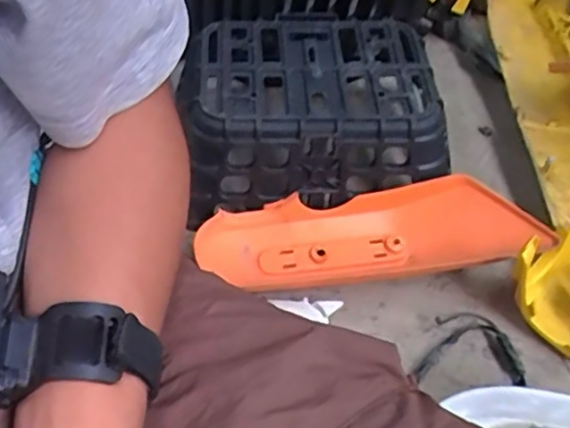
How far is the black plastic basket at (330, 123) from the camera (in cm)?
71.7
